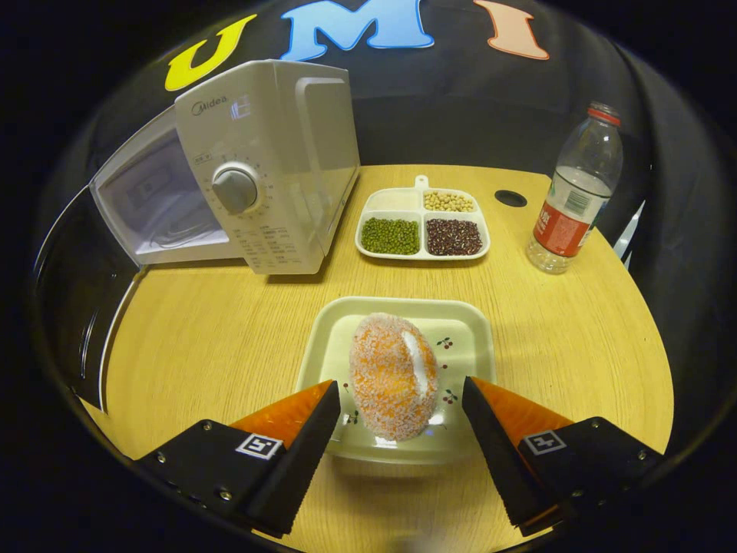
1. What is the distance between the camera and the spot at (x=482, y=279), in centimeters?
Around 23.3cm.
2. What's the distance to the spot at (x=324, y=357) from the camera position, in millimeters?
196mm, roughly.
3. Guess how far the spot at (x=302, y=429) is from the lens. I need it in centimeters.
The spot at (x=302, y=429) sits about 8.8cm away.
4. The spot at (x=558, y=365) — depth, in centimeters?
Approximately 15.3cm.
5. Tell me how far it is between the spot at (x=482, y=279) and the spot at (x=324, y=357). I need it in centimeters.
17.6cm
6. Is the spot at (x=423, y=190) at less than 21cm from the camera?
No
